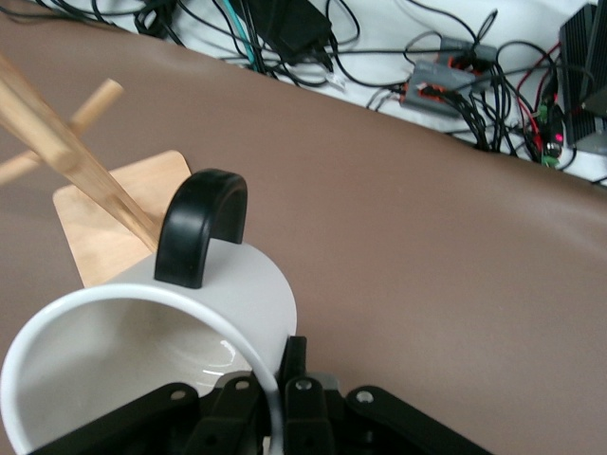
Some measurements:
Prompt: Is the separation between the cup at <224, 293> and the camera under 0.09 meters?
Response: nope

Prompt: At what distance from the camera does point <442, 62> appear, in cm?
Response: 56.2

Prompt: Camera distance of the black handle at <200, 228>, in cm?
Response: 11.7

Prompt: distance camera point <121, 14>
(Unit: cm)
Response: 51.0

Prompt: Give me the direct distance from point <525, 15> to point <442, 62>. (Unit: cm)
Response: 24.3

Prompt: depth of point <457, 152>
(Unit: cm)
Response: 55.5

